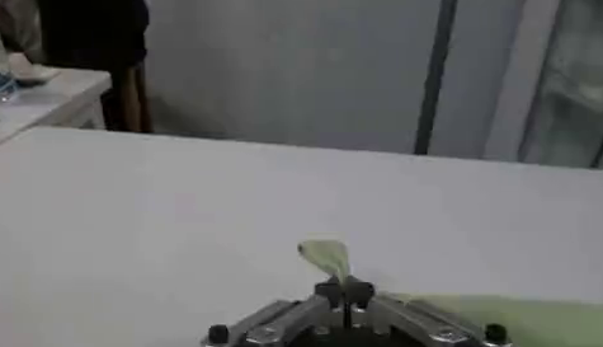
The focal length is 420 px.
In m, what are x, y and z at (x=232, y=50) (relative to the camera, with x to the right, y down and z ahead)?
(-0.280, -0.505, 1.749)

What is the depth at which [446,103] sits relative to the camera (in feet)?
5.87

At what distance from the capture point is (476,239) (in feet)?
1.35

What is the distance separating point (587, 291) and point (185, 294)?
341 millimetres

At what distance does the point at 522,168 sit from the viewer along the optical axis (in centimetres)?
55.8

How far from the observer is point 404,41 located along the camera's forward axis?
1.69m

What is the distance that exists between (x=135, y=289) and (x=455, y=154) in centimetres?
177.5

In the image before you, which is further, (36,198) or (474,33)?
(474,33)

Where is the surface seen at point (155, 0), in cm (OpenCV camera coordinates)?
(-57.1, -67.6, 168.2)

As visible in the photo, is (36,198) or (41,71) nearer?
(36,198)

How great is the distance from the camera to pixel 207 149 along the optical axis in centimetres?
55.1

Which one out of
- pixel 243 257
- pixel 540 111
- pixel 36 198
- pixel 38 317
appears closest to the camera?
pixel 38 317

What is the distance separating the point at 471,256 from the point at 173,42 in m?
1.64

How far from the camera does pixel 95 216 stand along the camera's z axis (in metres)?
0.41

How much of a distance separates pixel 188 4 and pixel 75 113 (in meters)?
1.13

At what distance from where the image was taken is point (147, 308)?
310mm

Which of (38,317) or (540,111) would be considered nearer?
(38,317)

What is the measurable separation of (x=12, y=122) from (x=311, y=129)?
1.36 m

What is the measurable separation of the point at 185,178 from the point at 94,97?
0.40m

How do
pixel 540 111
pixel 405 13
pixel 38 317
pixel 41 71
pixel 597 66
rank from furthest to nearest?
1. pixel 405 13
2. pixel 540 111
3. pixel 597 66
4. pixel 41 71
5. pixel 38 317

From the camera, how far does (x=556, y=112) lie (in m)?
1.30

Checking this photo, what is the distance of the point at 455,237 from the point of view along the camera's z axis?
41.1 centimetres

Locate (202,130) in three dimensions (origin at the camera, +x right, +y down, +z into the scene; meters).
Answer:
(-0.442, -0.192, 1.908)
